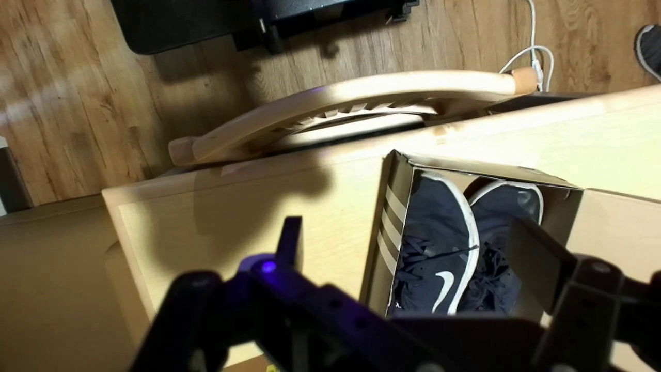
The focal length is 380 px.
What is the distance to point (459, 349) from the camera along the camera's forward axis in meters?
0.085

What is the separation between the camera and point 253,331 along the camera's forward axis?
0.116 m

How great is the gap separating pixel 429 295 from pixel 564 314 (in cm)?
46.2

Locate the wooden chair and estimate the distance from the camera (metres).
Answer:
(361, 93), 0.453 metres

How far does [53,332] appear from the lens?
993 millimetres

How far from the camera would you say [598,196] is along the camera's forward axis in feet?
1.568

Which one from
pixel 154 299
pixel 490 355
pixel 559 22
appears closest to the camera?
pixel 490 355

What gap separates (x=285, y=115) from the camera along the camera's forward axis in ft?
1.521

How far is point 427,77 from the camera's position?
1.487 feet

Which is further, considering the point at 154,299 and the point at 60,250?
the point at 60,250

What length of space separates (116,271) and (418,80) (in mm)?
616

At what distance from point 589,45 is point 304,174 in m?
1.256

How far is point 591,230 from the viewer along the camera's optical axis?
1.598 ft

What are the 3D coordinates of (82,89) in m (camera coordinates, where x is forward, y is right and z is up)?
(1.302, -0.861, 0.335)

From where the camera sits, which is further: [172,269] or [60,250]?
[60,250]

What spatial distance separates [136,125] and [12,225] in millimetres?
484

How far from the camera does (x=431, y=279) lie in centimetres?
53.0

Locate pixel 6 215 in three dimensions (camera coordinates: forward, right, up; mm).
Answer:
(1235, -1062, -93)
